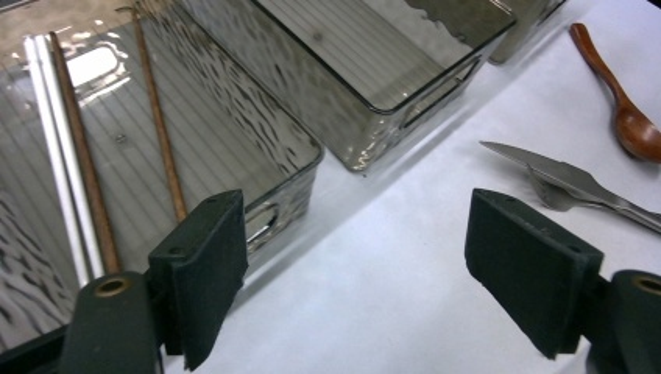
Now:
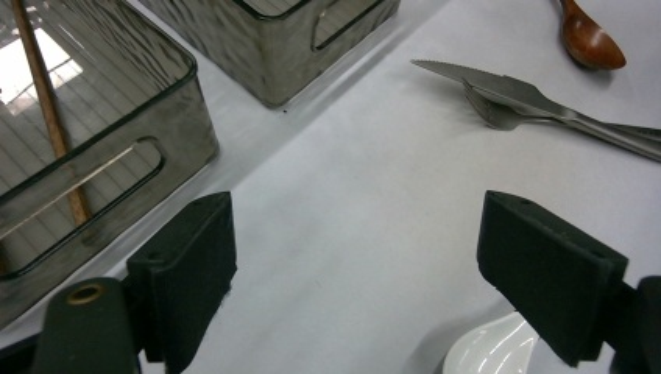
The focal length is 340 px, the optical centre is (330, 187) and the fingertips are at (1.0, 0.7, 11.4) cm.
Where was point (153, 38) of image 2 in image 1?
[283, 117]
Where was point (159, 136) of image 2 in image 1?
[281, 203]
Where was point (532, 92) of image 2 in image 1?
[587, 179]
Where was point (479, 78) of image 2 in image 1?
[539, 162]
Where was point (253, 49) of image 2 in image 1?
[355, 128]
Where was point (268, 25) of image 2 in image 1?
[378, 116]
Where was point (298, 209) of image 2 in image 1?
[374, 268]
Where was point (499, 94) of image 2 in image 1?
[557, 178]
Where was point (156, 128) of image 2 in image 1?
[282, 198]
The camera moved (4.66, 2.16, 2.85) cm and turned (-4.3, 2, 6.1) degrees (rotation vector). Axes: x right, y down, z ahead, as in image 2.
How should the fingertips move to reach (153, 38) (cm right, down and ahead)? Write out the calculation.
Match in image 1: (283, 117)
Lens distortion: small
Without the rotation = (283, 117) rotated by (4.3, -2, -6.1) degrees = (261, 96)
Shift in x = 261 − 153 = 108 px
Pixels from centre = 261 − 330 = -69 px
Depth = (focal length × move right − pixels from centre × move ahead) ÷ shift = (340 × 4.66 − (-69) × 2.85) ÷ 108 = (1584.4 − (-196.65)) ÷ 108 = 1781.05 ÷ 108 = 16.5 cm
Right of the camera = (x − centre x) × depth ÷ focal length = (153 − 330) × 16.5 ÷ 340 = -8.6 cm
Down from the camera = (y − centre y) × depth ÷ focal length = (38 − 187) × 16.5 ÷ 340 = -7.2 cm
Offset = (right, down, depth) − fingertips = (-8.6, -7.2, 16.5) − (1.0, 0.7, 11.4) = (-9.6, -7.9, 5.1) cm
If I closed now, would that point be between the fingertips? no
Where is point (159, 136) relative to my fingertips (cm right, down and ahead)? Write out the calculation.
Match in image 1: (281, 203)
Lens distortion: small
Without the rotation = (281, 203) rotated by (4.3, -2, -6.1) degrees = (270, 183)
Shift in x = 270 − 159 = 111 px
Pixels from centre = 270 − 330 = -60 px
Depth = (focal length × move right − pixels from centre × move ahead) ÷ shift = (340 × 4.66 − (-60) × 2.85) ÷ 111 = (1584.4 − (-171)) ÷ 111 = 1755.4 ÷ 111 = 15.8 cm
Right of the camera = (x − centre x) × depth ÷ focal length = (159 − 330) × 15.8 ÷ 340 = -7.9 cm
Down from the camera = (y − centre y) × depth ÷ focal length = (136 − 187) × 15.8 ÷ 340 = -2.4 cm
Offset = (right, down, depth) − fingertips = (-7.9, -2.4, 15.8) − (1.0, 0.7, 11.4) = (-8.9, -3.1, 4.4) cm
If I closed now, would that point be between the fingertips? no
